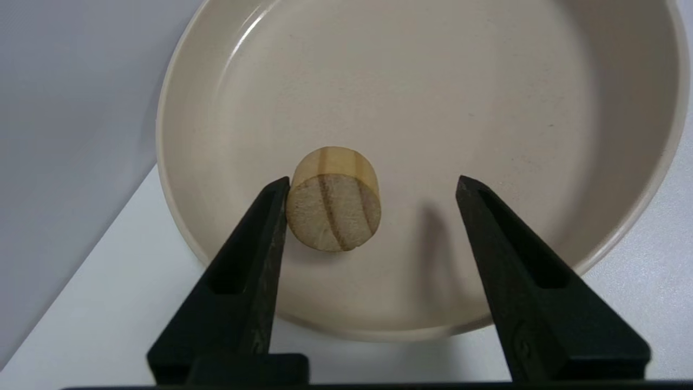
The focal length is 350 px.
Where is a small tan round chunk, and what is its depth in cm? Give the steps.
Location: (333, 201)
Edge pixels: (333, 147), (333, 251)
Size in the image = 251 - 147 = 104 px
Real size ≈ 3.9 cm
Distance from the camera = focal length · real size / size in the image = 350 · 3.9 / 104 = 13.1 cm
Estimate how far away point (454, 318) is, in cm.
12.8
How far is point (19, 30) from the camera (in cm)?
13.4
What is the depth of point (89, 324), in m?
0.184
